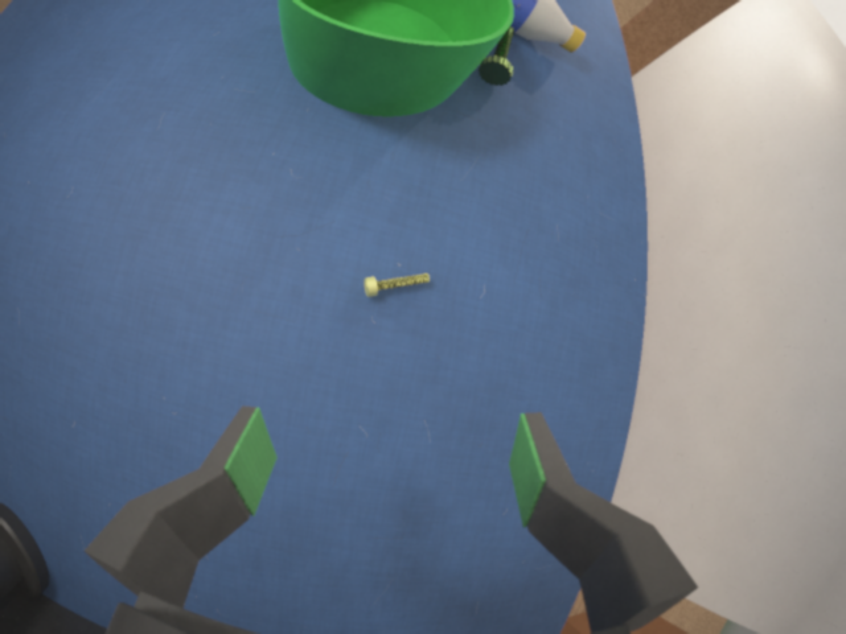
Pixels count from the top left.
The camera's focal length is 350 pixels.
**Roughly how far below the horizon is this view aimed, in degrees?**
72

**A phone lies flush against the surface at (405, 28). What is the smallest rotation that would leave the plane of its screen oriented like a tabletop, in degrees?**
0

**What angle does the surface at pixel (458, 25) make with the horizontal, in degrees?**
83

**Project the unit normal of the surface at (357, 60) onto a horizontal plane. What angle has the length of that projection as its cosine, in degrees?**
3

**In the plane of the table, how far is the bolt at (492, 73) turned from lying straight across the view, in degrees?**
73

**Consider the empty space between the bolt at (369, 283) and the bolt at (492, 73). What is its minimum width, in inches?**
7.3

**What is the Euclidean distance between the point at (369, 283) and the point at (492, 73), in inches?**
8.2

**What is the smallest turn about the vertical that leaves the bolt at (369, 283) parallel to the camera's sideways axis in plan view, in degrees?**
11

